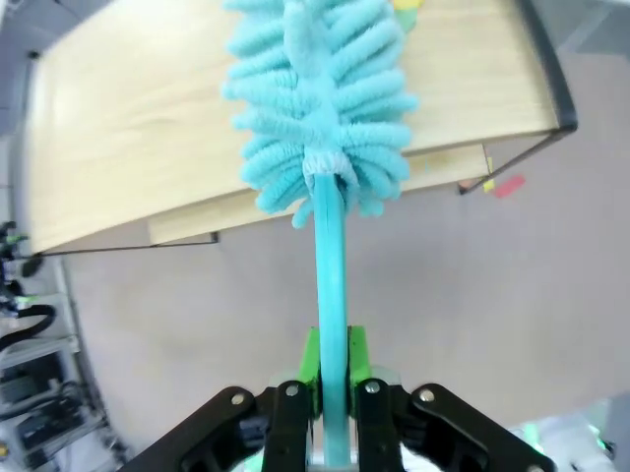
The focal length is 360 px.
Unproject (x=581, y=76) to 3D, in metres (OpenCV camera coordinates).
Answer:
(0.439, -0.275, 0.416)

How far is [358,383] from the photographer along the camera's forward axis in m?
0.106

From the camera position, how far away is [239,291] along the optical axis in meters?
0.571

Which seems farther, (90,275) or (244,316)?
(90,275)

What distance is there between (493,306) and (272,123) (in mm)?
477

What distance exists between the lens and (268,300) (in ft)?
1.836

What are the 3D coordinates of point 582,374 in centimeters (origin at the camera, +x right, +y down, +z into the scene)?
(44.5, 21.7, 44.0)

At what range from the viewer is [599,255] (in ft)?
1.404

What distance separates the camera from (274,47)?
0.395ft

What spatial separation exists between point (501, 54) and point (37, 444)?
2350 mm

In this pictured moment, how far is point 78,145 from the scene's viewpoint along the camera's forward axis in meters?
0.224

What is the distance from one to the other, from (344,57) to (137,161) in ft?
0.518

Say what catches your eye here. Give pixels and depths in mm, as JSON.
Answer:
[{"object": "shelf", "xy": [128, 118], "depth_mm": 210}, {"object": "duster", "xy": [315, 108], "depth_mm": 117}]

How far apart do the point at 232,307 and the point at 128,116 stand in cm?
41.4

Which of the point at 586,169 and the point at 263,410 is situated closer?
the point at 263,410

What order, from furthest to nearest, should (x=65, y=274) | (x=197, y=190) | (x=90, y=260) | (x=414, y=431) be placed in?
(x=65, y=274)
(x=90, y=260)
(x=197, y=190)
(x=414, y=431)

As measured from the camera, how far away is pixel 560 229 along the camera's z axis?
44.5 centimetres

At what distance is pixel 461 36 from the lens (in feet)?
0.522
